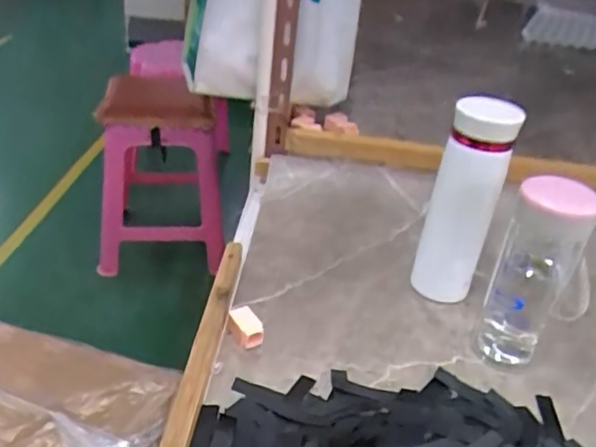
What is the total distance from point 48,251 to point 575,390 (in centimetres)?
158.7

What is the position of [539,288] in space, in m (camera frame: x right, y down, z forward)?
(0.229, 0.062, 0.576)

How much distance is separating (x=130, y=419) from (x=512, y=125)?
1.823ft

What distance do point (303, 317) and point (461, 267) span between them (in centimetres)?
21.1

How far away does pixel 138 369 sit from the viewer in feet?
2.651

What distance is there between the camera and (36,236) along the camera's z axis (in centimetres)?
178.7

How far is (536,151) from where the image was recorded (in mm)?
973

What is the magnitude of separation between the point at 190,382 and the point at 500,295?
12.66 inches

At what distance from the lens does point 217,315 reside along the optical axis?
577 mm

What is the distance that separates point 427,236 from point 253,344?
247 millimetres

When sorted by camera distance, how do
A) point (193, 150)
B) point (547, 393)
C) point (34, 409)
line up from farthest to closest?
point (193, 150) > point (34, 409) > point (547, 393)

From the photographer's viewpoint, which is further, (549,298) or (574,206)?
(549,298)

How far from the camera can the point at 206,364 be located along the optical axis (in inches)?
20.39

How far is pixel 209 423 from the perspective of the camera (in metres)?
0.494

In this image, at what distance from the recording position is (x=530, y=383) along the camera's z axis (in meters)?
0.574

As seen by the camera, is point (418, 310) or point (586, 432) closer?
point (586, 432)

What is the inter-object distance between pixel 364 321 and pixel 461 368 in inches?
4.12

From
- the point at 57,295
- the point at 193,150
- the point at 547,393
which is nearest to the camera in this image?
the point at 547,393

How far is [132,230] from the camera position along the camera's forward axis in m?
1.663

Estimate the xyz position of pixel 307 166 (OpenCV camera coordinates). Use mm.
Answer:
(14, -87, 904)

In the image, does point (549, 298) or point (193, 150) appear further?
point (193, 150)

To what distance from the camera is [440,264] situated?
2.340ft

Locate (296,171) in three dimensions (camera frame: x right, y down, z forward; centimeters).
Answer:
(-0.2, -7.9, 89.9)
